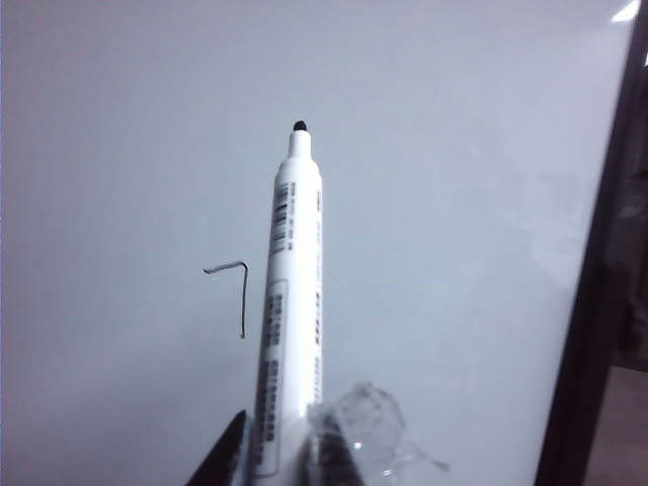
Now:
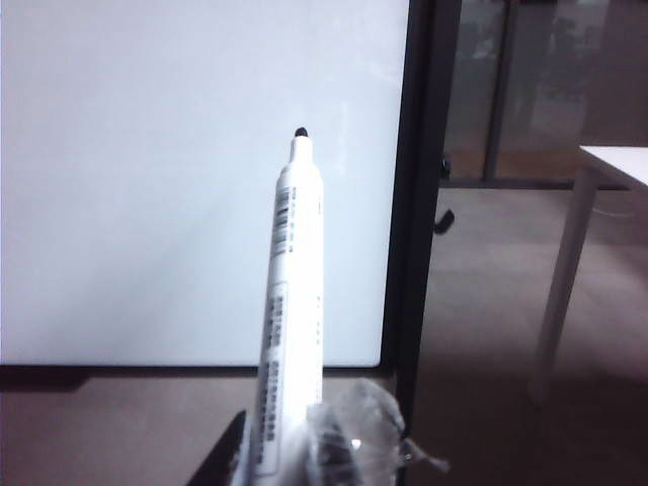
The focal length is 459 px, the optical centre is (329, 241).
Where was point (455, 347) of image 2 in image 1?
out of view
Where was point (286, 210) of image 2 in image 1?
moved
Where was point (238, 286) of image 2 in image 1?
out of view
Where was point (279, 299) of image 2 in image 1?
moved
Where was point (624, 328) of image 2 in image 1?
out of view
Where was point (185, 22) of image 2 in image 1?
[370, 369]
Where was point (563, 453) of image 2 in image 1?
out of view
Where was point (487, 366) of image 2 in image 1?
out of view
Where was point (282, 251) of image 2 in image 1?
moved
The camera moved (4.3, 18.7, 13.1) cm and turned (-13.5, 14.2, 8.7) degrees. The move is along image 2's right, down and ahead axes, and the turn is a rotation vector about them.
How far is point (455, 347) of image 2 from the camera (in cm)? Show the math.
In image 1: out of view, so can't triangulate
Depth by eye ≈ 158.3 cm
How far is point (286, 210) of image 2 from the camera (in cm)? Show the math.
In image 1: it moved, so can't triangulate
Depth by eye ≈ 12.1 cm
